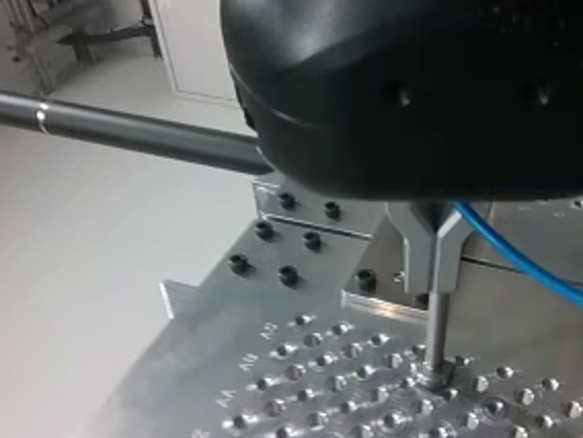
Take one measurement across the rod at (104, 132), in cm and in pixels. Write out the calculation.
True size ≈ 2.9 cm
Edge pixels: (102, 145), (109, 111)
Size in pixels = √((109 - 102)² + (145 - 111)²) = 35 px
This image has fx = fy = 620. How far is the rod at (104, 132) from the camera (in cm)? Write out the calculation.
Distance from the camera = focal length × true size / size in pixels = 620 × 2.9 / 35 = 51.4 cm
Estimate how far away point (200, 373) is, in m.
0.28
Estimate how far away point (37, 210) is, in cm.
154.7
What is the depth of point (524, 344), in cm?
29.4
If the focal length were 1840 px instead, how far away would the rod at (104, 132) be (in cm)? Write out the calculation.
Distance from the camera = focal length × true size / size in pixels = 1840 × 2.9 / 35 = 152.5 cm
